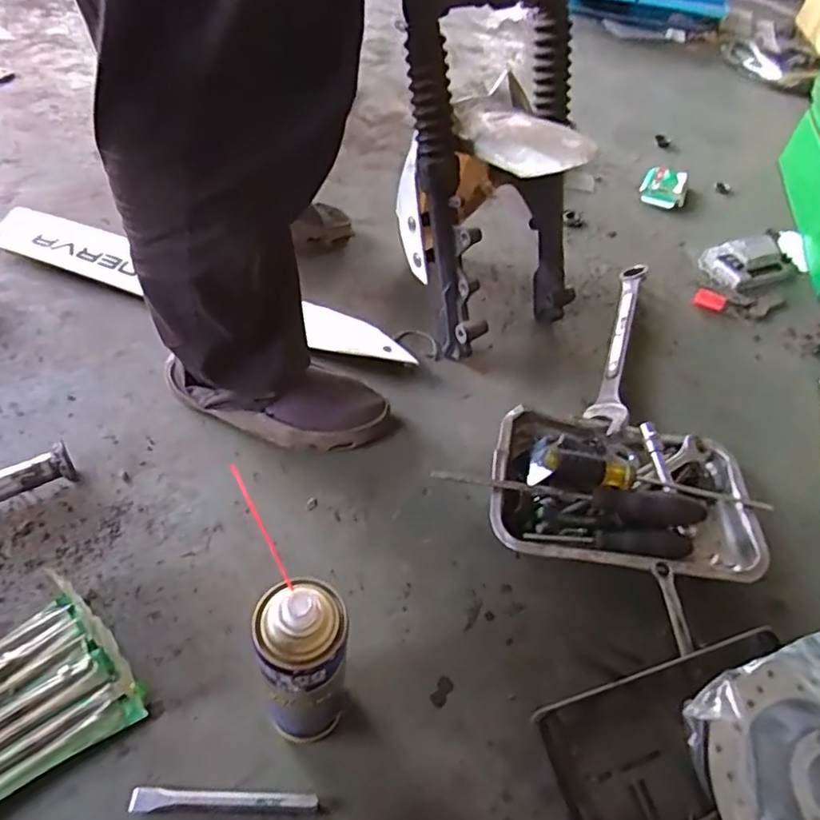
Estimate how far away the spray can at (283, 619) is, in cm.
47.0
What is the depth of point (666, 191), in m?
1.213
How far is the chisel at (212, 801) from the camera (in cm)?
49.8
